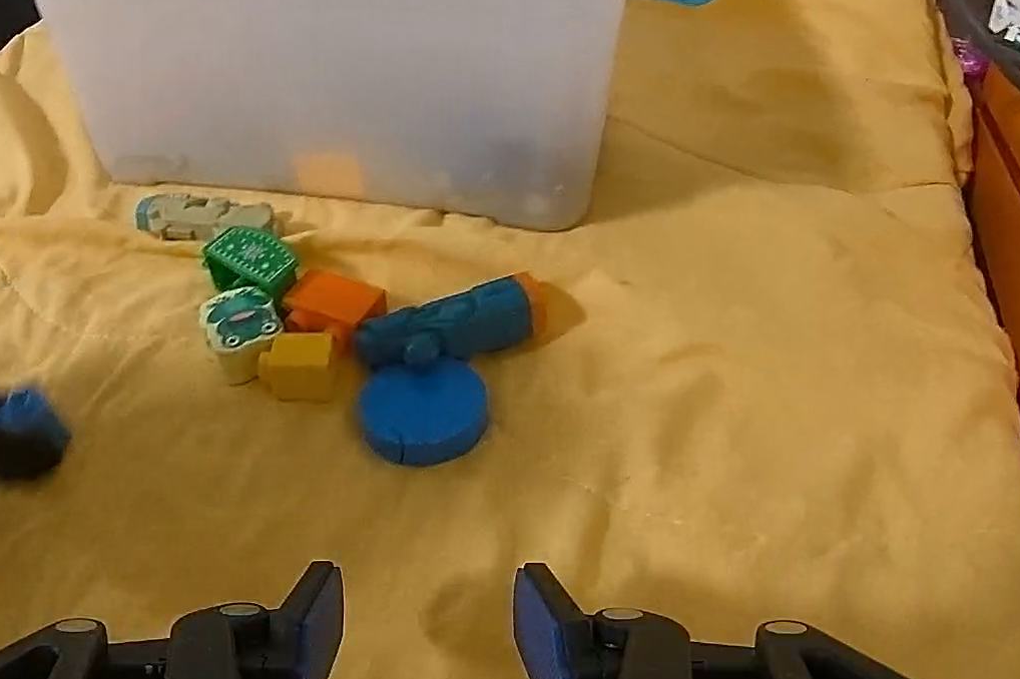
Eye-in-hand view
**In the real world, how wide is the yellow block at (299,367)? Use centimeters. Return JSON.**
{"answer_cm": 2.5}

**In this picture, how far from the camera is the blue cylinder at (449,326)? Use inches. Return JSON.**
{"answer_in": 9.2}

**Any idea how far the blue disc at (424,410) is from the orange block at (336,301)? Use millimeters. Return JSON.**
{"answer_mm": 53}

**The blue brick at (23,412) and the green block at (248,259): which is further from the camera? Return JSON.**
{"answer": "green block"}

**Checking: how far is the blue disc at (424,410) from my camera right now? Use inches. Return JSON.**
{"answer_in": 8.6}

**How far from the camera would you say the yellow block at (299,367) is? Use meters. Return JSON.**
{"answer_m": 0.224}

